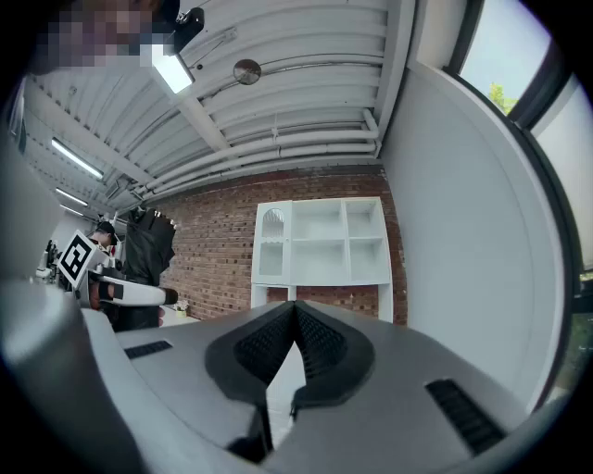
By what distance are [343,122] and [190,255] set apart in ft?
7.971

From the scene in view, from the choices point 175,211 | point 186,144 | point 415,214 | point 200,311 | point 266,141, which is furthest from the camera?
point 175,211

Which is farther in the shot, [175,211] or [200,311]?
[175,211]

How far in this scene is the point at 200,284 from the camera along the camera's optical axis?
138.5 centimetres

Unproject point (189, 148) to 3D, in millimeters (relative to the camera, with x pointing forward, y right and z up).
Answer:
(1503, -1538, 1243)

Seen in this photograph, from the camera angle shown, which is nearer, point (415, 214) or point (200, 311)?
point (415, 214)

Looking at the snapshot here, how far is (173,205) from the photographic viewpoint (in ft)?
6.114

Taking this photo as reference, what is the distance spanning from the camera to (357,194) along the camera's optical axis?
4.495 ft

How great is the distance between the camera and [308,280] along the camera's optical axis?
3.782 ft

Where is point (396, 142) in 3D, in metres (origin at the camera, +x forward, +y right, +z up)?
(1.046, 0.959, 0.915)

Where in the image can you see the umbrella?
[148,243]

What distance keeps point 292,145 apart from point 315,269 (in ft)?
4.145

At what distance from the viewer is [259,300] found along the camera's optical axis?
40.02 inches

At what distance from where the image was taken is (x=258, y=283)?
0.966 meters

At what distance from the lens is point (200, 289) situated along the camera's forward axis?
1.370 m

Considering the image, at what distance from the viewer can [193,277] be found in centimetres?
142.8

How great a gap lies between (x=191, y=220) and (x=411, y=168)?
2566mm

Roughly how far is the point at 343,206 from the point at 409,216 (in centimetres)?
63.4
